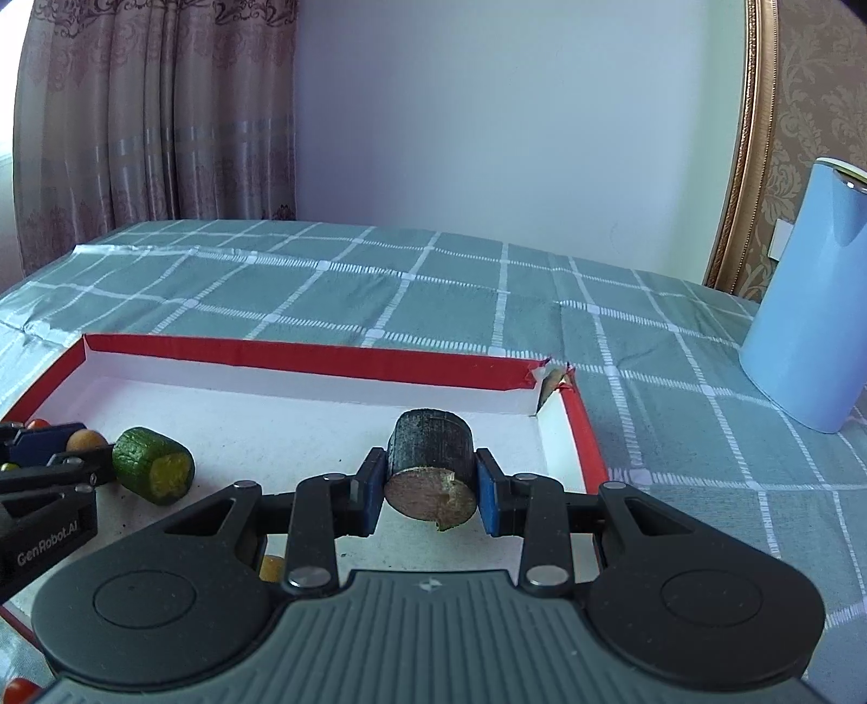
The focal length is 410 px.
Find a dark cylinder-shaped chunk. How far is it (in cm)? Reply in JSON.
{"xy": [432, 463], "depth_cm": 12.4}
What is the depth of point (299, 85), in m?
1.018
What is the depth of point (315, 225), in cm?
54.3
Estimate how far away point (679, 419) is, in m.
0.244
